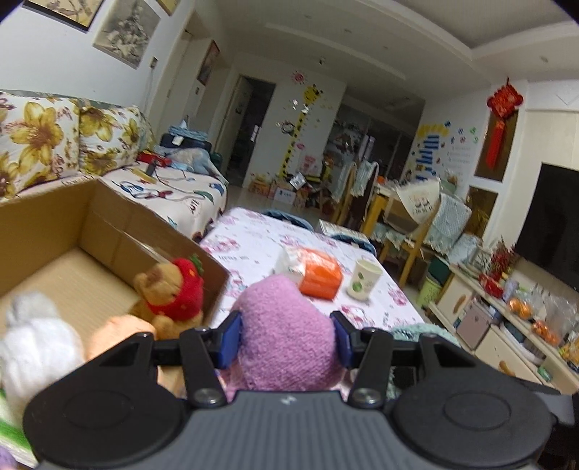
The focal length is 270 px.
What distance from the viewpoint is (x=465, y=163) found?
2.020 m

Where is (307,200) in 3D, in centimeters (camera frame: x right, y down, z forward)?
(31.8, -86.2, 432.1)

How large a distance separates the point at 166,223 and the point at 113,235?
0.228 feet

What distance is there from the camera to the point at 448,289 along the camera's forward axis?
5.264ft

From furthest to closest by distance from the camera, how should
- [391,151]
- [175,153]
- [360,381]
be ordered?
[391,151], [175,153], [360,381]

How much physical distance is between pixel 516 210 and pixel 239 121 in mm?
4448

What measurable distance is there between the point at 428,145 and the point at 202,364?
3448 mm

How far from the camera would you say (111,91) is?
3.893 feet

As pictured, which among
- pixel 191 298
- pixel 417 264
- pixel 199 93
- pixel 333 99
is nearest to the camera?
pixel 191 298

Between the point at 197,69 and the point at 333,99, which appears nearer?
the point at 197,69

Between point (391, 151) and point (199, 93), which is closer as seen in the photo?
point (199, 93)

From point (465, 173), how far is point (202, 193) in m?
2.218

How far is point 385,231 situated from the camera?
7.332ft

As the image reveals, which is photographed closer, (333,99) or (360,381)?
(360,381)

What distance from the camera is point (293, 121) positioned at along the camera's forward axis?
3.846 metres

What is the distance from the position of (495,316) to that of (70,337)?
5.421ft

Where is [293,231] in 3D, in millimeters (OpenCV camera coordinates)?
(21, -78, 939)

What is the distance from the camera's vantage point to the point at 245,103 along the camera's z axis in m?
4.314

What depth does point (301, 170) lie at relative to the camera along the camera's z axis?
4.099m

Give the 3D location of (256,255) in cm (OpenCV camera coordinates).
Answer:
(-7.3, 0.2, 63.1)

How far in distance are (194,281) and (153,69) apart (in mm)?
2151

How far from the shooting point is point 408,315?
597 mm

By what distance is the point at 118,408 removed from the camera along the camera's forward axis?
4.7 centimetres
